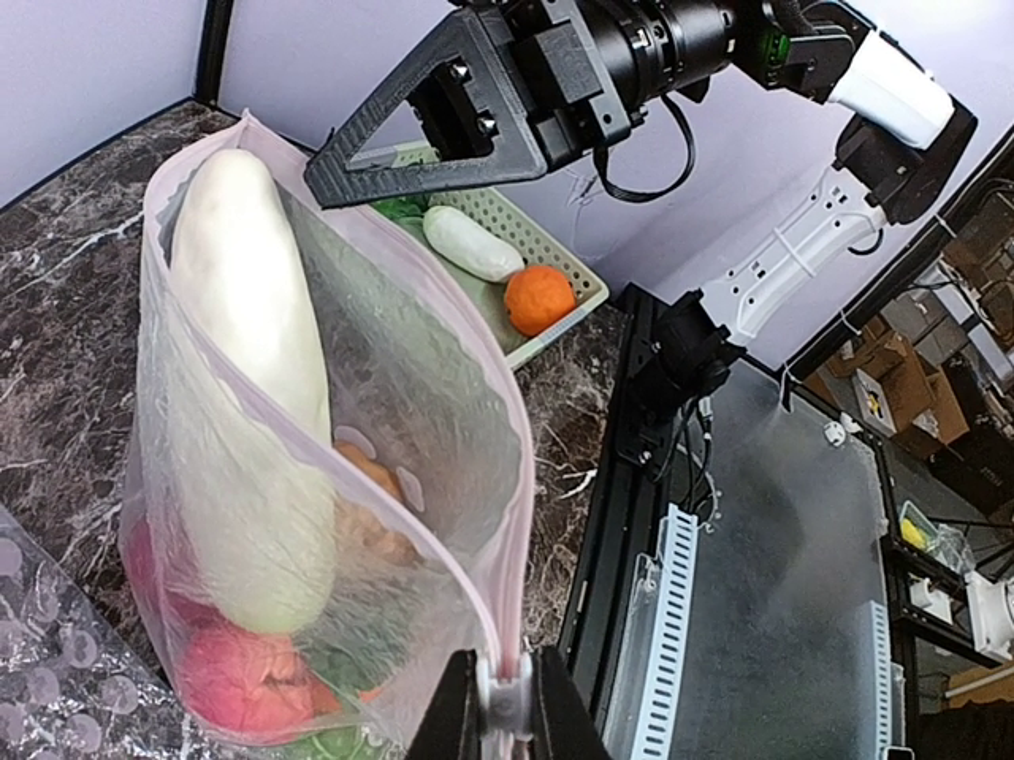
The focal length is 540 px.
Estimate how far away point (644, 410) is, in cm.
58.4
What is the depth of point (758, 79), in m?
0.209
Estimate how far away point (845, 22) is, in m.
0.190
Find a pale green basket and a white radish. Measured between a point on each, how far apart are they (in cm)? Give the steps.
Pale green basket: at (487, 206), depth ≈ 61.1 cm
White radish: at (463, 241), depth ≈ 58.7 cm
Gap in the image plane ≈ 5.5 cm
Depth gap = 61.1 - 58.7 = 2.4 cm
Straight-line distance = √(gap in the image plane² + depth gap²) = √(5.5² + 2.4²) = 6.0 cm
